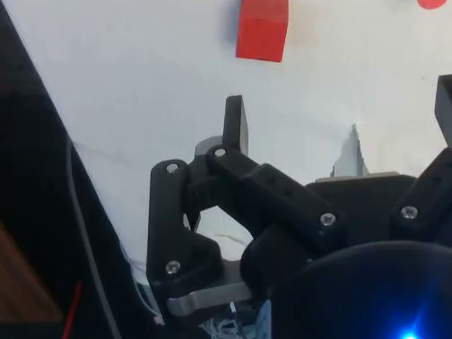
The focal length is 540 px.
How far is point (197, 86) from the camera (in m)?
0.656
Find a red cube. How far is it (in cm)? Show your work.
Position in the image: (264, 20)
Opposite edges: (238, 23), (286, 29)
Size in the image = √((286 - 238)² + (29 - 23)²) = 48 px
True size ≈ 4.7 cm
Distance = focal length · true size / size in the image = 540 · 4.7 / 48 = 52.9 cm
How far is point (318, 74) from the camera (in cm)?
64.0
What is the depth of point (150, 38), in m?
0.609
